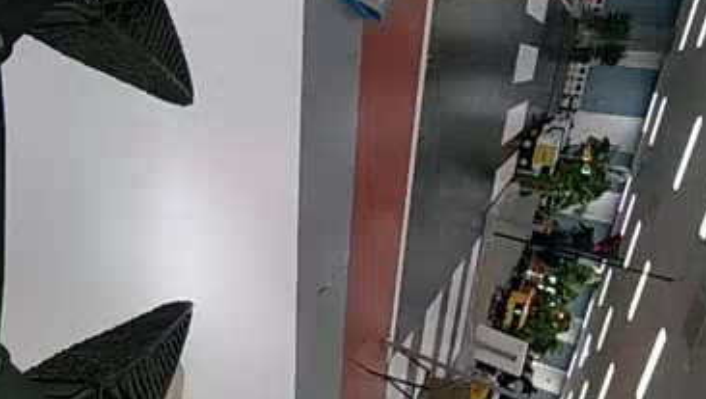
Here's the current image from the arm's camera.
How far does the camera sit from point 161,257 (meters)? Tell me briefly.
Looks like 0.37 meters.
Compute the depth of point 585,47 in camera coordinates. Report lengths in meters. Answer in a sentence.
It's about 11.45 meters away.
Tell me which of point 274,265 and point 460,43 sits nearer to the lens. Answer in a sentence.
Point 274,265 is nearer.
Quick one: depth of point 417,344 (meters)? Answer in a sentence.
The depth is 4.58 meters.
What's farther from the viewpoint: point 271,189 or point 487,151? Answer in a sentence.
It's point 487,151.
